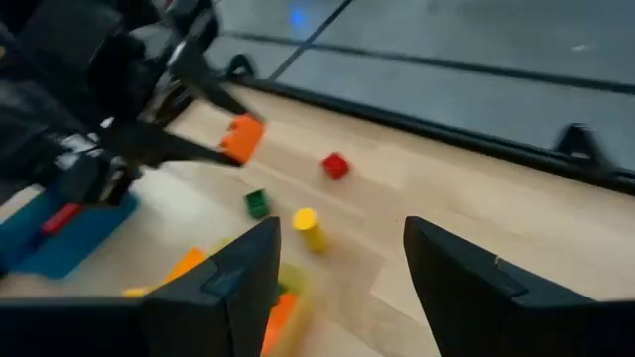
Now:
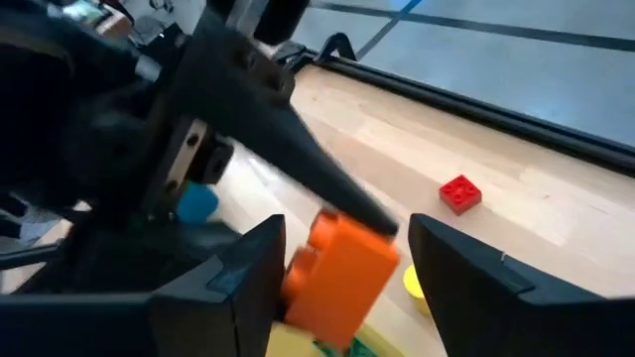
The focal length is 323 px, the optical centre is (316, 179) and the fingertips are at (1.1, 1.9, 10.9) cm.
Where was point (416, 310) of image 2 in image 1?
[306, 249]
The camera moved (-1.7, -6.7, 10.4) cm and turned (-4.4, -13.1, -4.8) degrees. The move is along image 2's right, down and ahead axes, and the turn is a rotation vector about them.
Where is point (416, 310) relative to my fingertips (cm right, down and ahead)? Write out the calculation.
Match in image 1: (306, 249)
Lens distortion: small
Without the rotation = (306, 249) rotated by (4.4, 13.1, 4.8) degrees = (375, 226)
Disparity in y = 226 - 310 = -84 px
Pixels from centre = 226 - 179 = 47 px
Depth = (focal length · move down - pixels from centre · move ahead) / disparity = (323 · (-6.7) - 47 · 10.4) / (-84) = (-2164.1 - 488.8) / (-84) = -2652.9 / (-84) = 31.6 cm
Right of the camera ≈ 9.8 cm
Down from the camera ≈ 13.0 cm
Offset = (right, down, depth) - fingertips = (9.8, 13.0, 31.6) - (1.1, 1.9, 10.9) = (8.7, 11.1, 20.7) cm
Between the fingers? no
